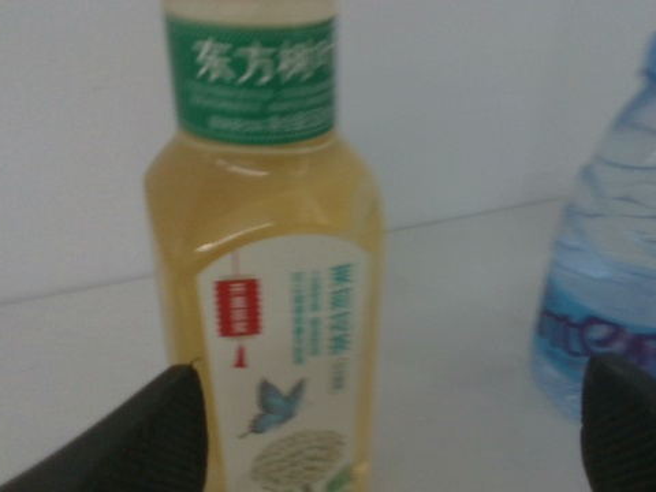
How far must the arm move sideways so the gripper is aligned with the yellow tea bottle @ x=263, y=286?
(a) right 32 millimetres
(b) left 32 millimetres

b

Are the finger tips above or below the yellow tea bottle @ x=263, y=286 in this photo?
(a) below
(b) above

a

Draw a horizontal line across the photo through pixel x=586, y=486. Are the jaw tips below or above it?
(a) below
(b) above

b

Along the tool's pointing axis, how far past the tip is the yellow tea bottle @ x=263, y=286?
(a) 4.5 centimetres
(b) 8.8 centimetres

a

